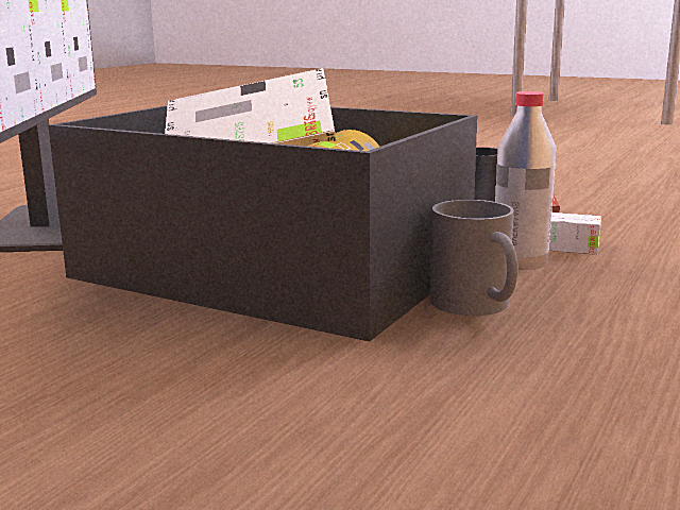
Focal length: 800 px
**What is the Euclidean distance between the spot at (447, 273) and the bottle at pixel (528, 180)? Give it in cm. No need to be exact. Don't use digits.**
eighteen centimetres

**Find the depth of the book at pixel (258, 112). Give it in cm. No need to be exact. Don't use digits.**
eighty-seven centimetres

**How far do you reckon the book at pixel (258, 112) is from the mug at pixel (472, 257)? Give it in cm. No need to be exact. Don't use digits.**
twenty-nine centimetres

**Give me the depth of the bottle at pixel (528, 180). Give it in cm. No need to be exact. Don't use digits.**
eighty-seven centimetres

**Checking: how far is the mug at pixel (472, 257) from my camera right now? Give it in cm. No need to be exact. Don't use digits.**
seventy-five centimetres

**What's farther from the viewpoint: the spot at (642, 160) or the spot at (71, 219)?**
the spot at (642, 160)

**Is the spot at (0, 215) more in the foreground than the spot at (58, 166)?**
no

